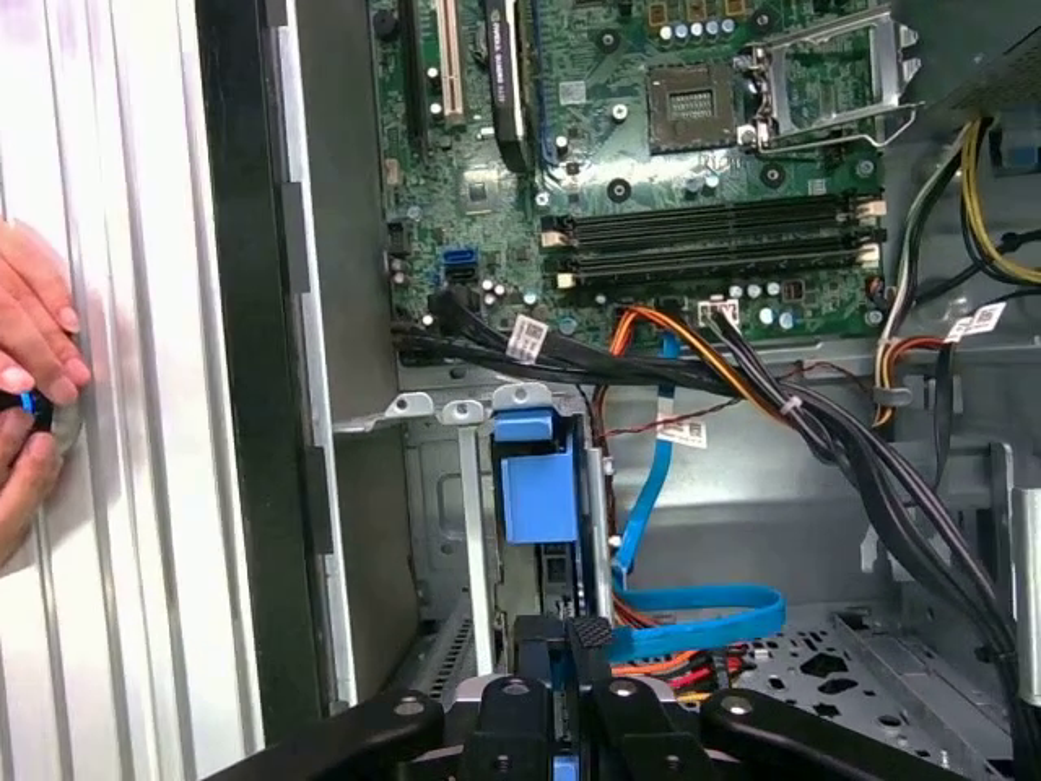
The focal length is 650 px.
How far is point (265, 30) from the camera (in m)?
0.183
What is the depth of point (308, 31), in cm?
24.0
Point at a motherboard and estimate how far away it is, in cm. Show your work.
Location: (594, 158)
Endpoints: (383, 172), (882, 172)
Size in the image = 882 − 383 = 499 px
Actual size ≈ 25.0 cm
Depth = focal length × actual size / size in the image = 650 × 25.0 / 499 = 32.6 cm
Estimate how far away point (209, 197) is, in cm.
18.4
